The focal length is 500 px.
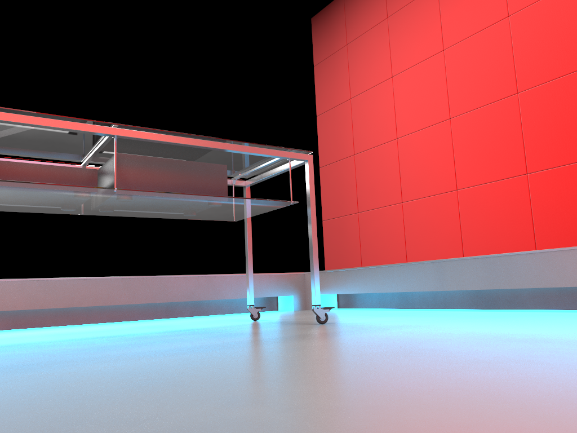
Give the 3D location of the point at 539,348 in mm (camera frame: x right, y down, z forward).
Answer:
(498, 261, 991)

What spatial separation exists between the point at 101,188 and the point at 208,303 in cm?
177

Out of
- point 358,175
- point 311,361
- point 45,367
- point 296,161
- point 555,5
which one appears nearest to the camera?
point 311,361

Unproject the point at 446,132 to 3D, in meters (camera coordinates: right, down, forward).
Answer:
(1.09, -0.58, 3.45)

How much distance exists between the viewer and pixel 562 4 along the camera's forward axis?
2.82 metres

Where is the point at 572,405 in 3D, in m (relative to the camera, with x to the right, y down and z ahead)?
(0.30, 0.20, 0.53)

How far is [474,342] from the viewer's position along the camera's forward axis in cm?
113

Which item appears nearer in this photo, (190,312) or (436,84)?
(190,312)

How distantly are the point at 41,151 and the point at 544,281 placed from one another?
2.02 m

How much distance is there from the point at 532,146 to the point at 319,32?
253 centimetres

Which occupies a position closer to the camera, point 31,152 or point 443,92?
point 31,152

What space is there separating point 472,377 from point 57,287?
234 cm

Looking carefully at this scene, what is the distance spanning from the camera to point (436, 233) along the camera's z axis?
3.49 m

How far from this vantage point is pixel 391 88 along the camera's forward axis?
3.92 m

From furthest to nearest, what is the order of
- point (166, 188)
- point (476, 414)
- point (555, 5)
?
point (555, 5) → point (166, 188) → point (476, 414)

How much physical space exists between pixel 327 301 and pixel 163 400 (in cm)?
275

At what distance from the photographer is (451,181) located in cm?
340

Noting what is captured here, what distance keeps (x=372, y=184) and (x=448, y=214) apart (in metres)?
0.80

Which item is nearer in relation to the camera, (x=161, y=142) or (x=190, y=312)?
(x=161, y=142)

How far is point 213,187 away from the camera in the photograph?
1.93m

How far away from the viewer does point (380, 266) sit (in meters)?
2.80

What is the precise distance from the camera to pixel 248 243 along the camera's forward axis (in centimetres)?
240

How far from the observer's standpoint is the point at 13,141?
5.64 ft
